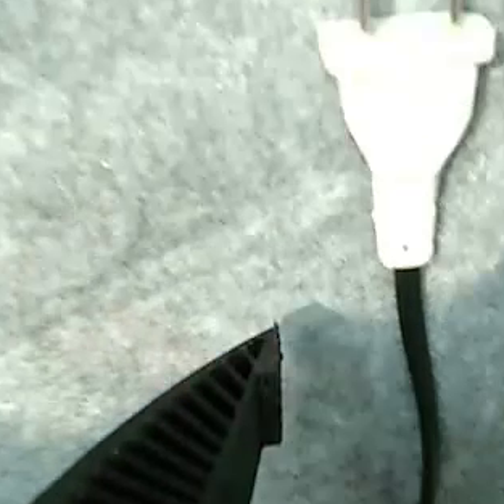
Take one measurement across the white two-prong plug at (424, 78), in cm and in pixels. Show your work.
True size ≈ 2.3 cm
Edges: (341, 102), (490, 60)
Apparent size = sqrt((490 - 341)^2 + (102 - 60)^2) = 155 px
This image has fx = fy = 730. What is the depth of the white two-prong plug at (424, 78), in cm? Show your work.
Distance = focal length * true size / apparent size = 730 * 2.3 / 155 = 10.8 cm
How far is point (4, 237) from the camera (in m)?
0.121
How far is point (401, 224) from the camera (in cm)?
12.1
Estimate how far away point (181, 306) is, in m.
0.128
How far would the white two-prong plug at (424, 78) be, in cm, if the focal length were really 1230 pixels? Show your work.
Distance = focal length * true size / apparent size = 1230 * 2.3 / 155 = 18.3 cm
